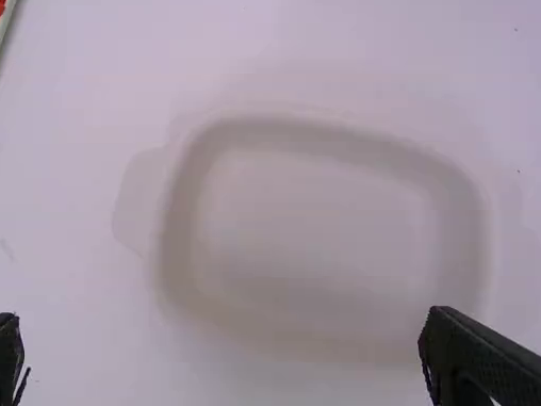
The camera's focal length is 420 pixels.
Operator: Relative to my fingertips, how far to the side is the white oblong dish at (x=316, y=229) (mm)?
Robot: Right by 60 mm.
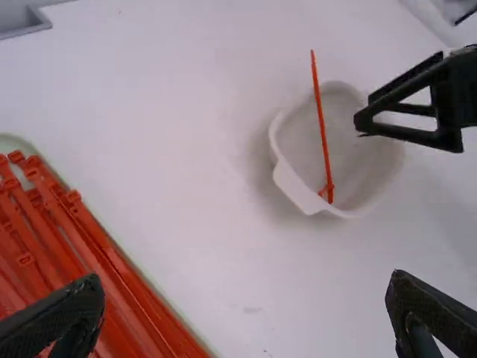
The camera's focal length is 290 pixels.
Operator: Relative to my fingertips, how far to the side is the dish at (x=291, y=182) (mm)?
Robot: Right by 45 mm.
